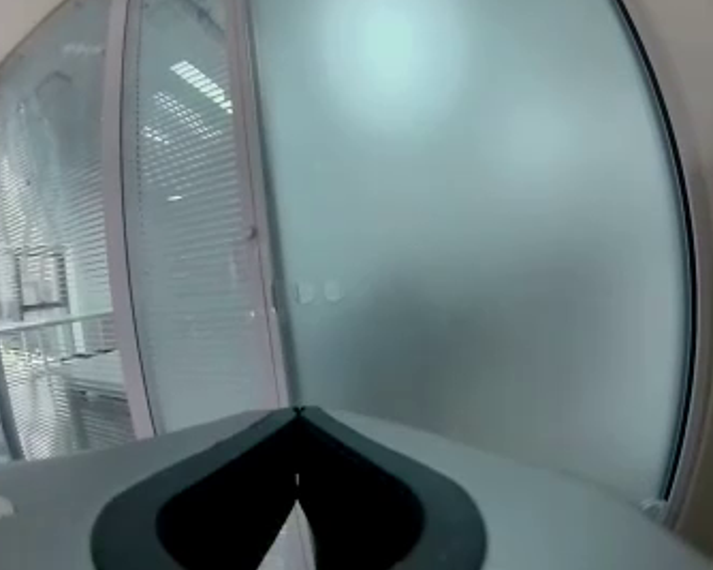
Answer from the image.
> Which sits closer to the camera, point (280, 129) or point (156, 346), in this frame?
Going with point (280, 129).
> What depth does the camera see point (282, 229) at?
I'd say 64.0 centimetres.
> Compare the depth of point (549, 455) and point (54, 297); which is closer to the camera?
Point (549, 455), by the look of it.
